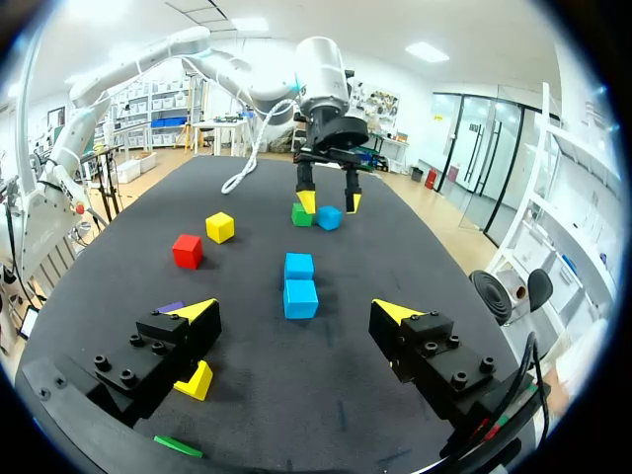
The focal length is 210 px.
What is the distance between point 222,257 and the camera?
0.264 metres

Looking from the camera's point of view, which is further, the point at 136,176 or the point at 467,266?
the point at 136,176

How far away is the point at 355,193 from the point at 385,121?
15.062 ft

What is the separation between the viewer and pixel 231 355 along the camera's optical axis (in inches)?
6.16

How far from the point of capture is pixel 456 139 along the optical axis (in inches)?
123.14

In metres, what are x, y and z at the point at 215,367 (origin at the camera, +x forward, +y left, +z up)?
(0.141, 0.075, -0.121)

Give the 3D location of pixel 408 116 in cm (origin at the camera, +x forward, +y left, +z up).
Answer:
(380.8, -242.6, 259.2)

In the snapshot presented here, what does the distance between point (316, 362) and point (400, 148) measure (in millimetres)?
5021

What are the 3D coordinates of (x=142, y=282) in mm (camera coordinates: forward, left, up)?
(194, 194, -65)

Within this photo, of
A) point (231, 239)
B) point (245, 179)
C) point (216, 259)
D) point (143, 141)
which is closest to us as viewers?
point (216, 259)

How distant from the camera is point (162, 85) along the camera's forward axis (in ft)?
9.690

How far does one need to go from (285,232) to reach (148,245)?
22.1cm

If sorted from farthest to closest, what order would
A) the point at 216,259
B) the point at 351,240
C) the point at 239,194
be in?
the point at 239,194 > the point at 351,240 > the point at 216,259

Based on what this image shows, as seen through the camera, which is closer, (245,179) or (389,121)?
(245,179)

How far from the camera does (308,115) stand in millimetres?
335

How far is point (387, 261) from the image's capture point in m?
0.312

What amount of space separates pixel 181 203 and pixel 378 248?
0.379 m

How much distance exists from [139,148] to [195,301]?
535.8 centimetres

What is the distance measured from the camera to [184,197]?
384 millimetres

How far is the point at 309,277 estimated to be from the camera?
23.1 cm

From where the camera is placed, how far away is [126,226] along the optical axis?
27.1 cm

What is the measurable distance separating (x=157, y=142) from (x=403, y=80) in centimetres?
570.3

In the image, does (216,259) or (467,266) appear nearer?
(216,259)
